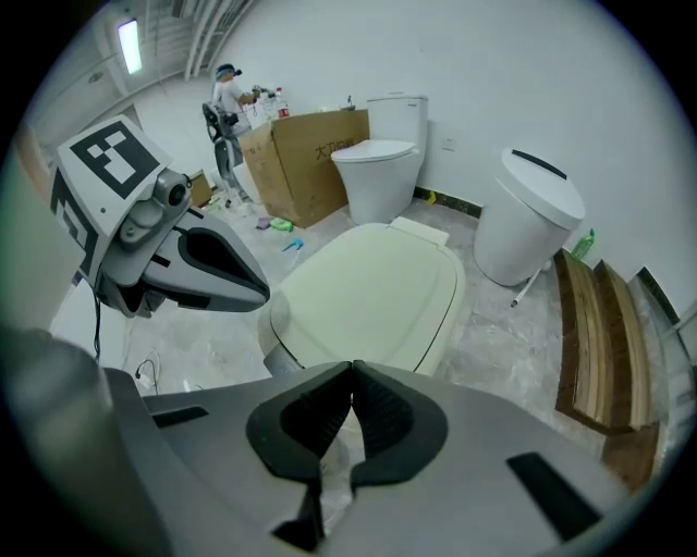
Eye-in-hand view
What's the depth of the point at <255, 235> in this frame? 1.123 m
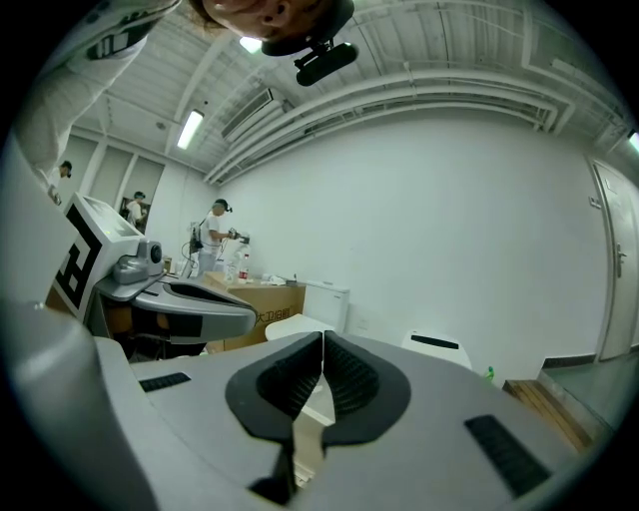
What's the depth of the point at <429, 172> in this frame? 1.085 m
